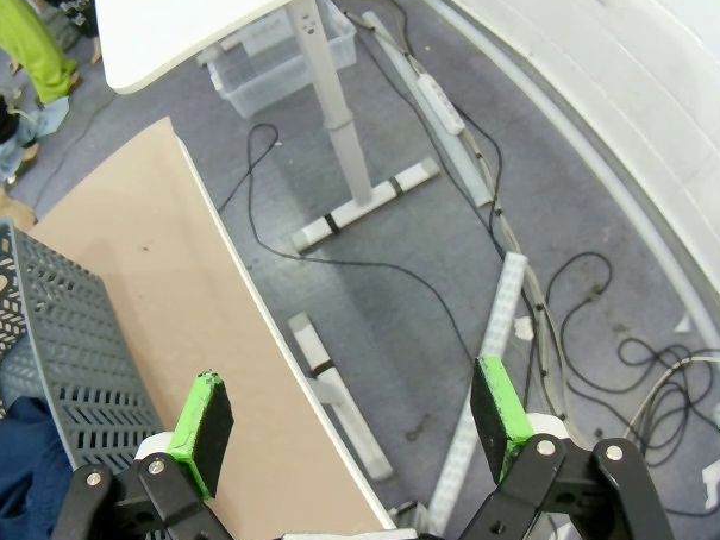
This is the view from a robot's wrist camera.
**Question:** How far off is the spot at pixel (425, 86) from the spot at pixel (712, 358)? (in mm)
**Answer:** 1304mm

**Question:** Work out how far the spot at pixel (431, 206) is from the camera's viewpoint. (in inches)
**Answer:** 51.4in

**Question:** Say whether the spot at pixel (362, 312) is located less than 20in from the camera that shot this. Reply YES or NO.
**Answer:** NO

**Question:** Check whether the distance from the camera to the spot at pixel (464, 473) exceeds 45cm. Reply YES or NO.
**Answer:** YES

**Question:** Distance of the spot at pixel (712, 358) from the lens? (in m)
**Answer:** 0.990m

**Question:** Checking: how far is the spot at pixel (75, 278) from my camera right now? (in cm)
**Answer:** 31.5cm

